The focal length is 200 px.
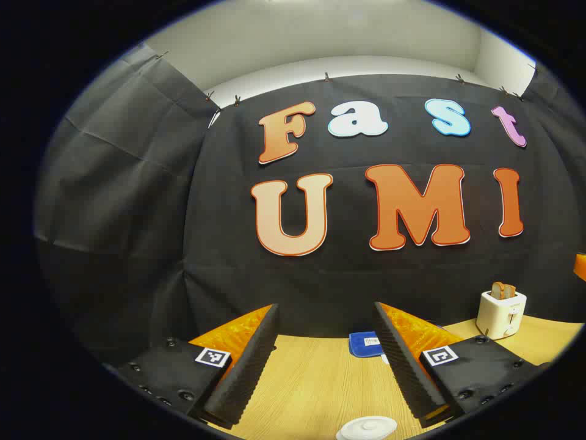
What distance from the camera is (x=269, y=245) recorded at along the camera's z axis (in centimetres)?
67.5

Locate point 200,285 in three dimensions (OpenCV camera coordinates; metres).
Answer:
(-0.394, 0.298, 0.708)

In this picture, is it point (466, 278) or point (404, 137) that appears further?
point (404, 137)

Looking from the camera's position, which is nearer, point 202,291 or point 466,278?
point 466,278

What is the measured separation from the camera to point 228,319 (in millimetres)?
691

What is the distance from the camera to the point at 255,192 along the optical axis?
70.2 centimetres

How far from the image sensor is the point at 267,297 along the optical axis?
0.67 m

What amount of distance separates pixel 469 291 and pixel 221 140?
1227mm

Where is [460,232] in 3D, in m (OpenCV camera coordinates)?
(0.511, 0.043, 0.437)

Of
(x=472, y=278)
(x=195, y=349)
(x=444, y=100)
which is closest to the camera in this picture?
(x=195, y=349)

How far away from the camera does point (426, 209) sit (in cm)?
49.6

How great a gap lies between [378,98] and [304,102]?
32.8 centimetres

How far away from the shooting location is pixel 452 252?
0.45 meters

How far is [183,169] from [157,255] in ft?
1.37

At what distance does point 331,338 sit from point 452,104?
1.21m

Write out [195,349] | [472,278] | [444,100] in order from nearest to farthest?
[195,349]
[472,278]
[444,100]

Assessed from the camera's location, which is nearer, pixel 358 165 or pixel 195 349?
pixel 195 349

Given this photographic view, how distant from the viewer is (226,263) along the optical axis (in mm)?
702

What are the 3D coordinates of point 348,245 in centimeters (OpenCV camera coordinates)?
(17.5, 9.4, 59.8)

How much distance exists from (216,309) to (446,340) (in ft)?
2.73

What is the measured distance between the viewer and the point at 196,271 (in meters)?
0.71

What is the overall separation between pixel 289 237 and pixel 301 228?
5.5 centimetres

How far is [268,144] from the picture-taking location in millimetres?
730
